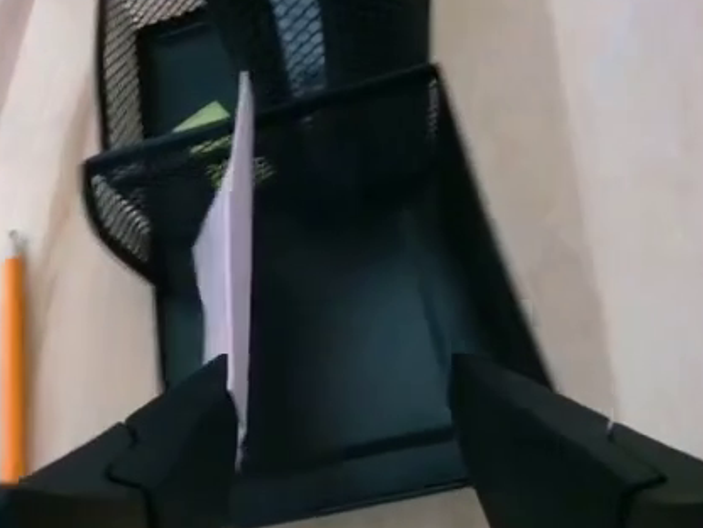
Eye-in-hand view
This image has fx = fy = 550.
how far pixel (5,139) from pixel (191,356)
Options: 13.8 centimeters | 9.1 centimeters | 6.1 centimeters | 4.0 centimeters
13.8 centimeters
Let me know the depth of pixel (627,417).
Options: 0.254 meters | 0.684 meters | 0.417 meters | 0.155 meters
0.155 meters
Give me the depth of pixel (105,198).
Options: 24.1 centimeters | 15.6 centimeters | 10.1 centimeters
15.6 centimeters
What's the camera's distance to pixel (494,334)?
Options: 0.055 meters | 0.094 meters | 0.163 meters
0.163 meters
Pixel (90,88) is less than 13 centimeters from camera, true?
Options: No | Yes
No
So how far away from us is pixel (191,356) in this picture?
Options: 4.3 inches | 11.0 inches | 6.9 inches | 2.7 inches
6.9 inches
